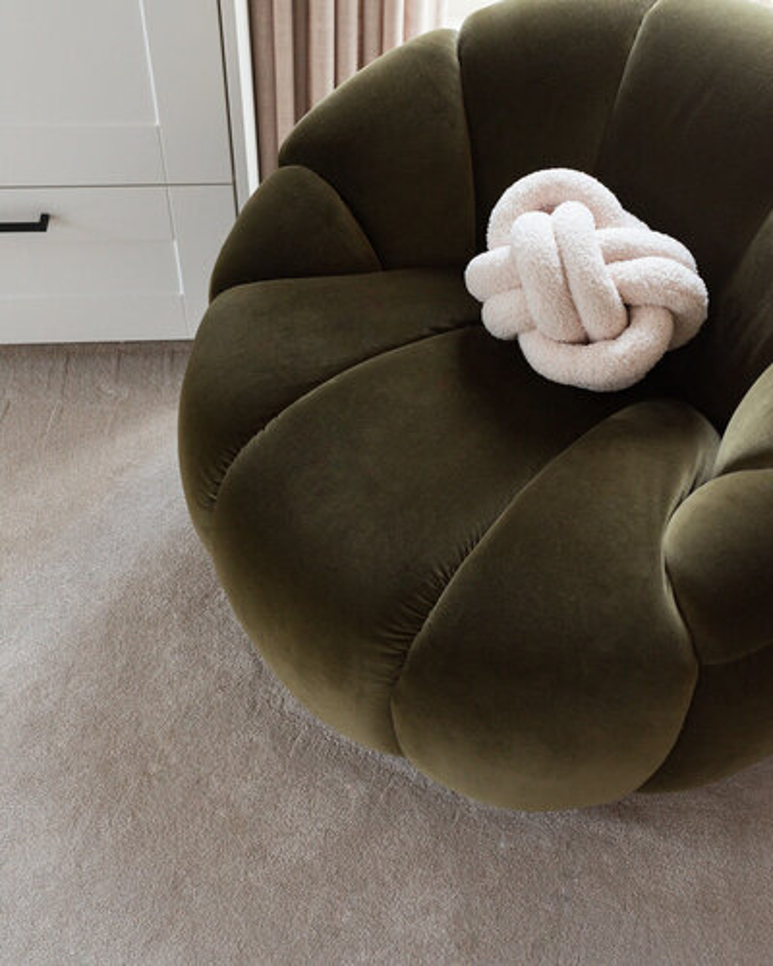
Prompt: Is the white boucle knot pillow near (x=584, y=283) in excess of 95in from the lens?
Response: no

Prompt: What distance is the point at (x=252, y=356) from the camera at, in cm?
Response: About 189.5cm from the camera.

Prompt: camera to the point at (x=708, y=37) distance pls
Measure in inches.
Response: 75.3in from the camera.

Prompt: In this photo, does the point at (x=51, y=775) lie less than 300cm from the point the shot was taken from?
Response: yes

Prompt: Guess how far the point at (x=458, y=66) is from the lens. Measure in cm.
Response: The depth is 203.4cm.

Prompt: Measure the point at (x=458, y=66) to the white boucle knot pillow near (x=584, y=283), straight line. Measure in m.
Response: That's roughly 0.405m.

